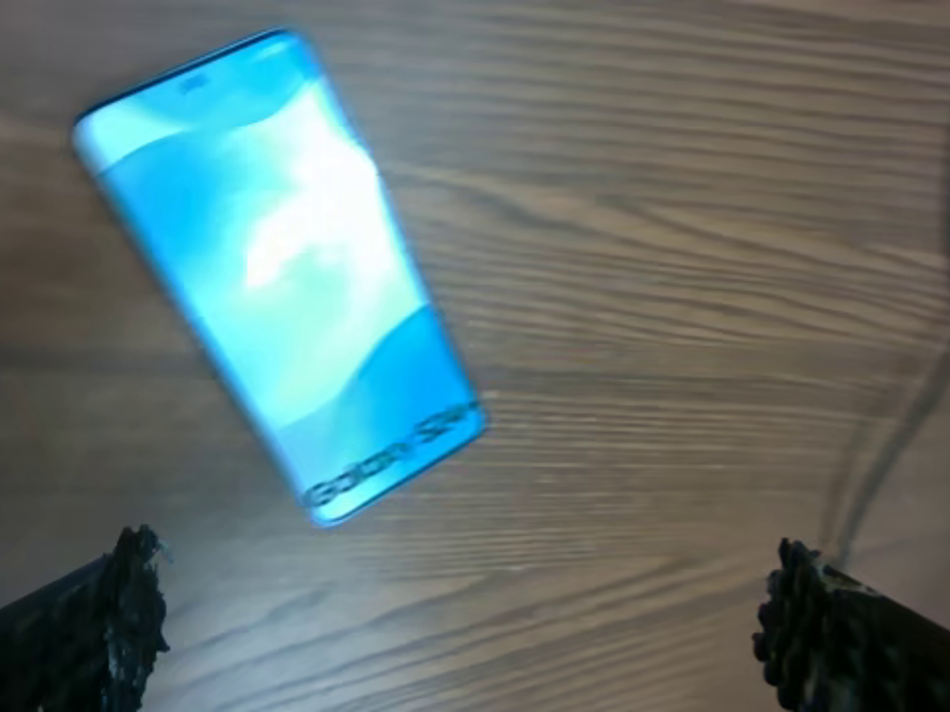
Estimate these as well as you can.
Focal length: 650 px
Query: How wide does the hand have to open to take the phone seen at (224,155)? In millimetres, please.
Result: 76
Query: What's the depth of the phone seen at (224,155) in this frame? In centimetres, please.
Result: 19.9
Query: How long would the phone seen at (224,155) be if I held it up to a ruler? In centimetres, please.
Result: 15.5
